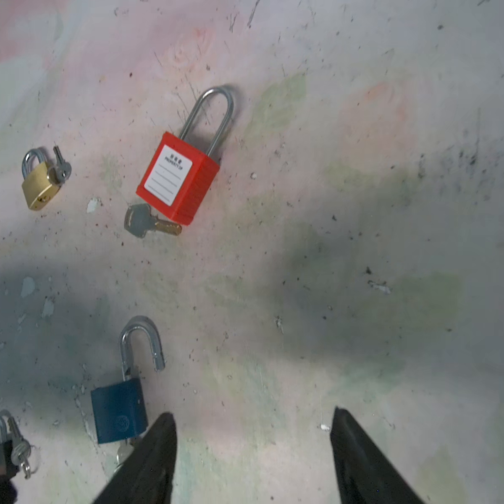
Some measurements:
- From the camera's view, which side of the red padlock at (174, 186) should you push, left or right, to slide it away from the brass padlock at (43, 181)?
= left
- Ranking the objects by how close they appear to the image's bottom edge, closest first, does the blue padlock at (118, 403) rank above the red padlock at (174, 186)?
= yes
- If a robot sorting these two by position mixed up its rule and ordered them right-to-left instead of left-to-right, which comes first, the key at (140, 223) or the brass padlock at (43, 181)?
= the key
